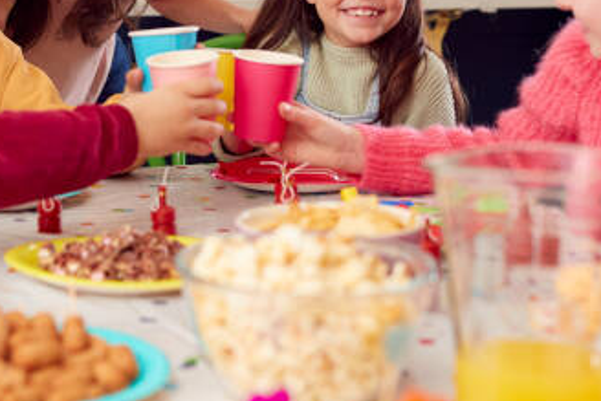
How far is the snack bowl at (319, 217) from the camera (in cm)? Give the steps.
Edge pixels: (243, 211), (427, 223)
True size ~ 18.7 cm
Size in pixels = sqrt((427 - 243)**2 + (223 - 211)**2) = 184 px
Focal length ~ 1220 px
Depth = focal length * true size / size in pixels = 1220 * 18.7 / 184 = 124.0 cm
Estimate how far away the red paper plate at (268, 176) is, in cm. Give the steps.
Edge pixels: (217, 163), (344, 188)
True size ~ 19.1 cm
Size in pixels = sqrt((344 - 217)**2 + (188 - 163)**2) = 129 px
Depth = focal length * true size / size in pixels = 1220 * 19.1 / 129 = 180.6 cm
